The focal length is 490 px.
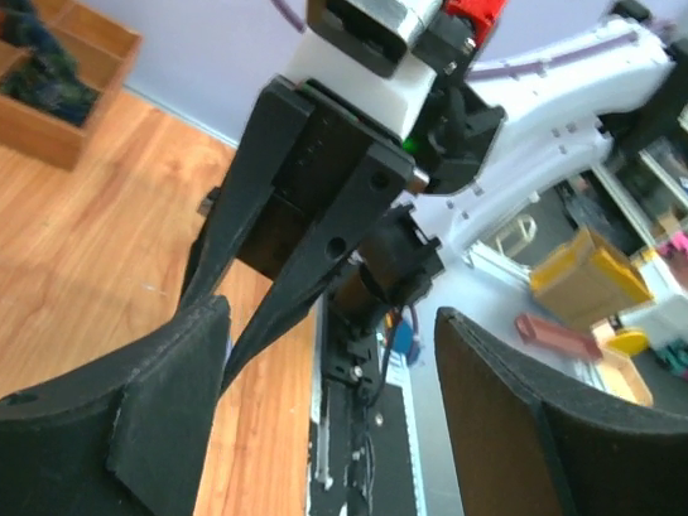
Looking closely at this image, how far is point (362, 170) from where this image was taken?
0.643 feet

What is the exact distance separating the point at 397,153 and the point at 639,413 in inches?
5.73

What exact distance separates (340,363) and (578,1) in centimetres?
57.8

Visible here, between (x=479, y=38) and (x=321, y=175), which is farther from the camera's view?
(x=321, y=175)

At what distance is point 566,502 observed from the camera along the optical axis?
0.063m

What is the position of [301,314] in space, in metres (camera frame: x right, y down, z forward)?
(-0.022, 0.029, 0.251)

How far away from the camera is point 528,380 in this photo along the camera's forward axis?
0.288 ft

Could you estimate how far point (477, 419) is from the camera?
0.101 m

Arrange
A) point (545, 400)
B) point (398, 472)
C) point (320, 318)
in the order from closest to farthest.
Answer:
point (545, 400) → point (398, 472) → point (320, 318)

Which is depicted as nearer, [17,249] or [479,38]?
[479,38]

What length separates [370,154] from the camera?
193 mm

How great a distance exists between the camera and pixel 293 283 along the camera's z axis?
20.2 centimetres

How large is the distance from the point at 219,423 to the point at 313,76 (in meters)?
0.305

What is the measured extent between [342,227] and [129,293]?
0.303 meters

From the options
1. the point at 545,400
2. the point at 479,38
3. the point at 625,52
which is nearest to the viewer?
the point at 545,400

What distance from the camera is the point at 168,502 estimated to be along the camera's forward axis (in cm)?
9.9

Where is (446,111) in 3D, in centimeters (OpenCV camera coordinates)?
(6.1, -8.8, 29.6)

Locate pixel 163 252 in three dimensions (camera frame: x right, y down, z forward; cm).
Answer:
(-18.1, -0.5, 48.8)

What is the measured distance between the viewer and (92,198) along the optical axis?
0.479 metres

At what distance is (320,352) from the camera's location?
1.721 ft

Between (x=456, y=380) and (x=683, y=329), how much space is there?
4027 millimetres

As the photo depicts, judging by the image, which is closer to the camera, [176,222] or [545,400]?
[545,400]

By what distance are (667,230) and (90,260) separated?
180.00 inches
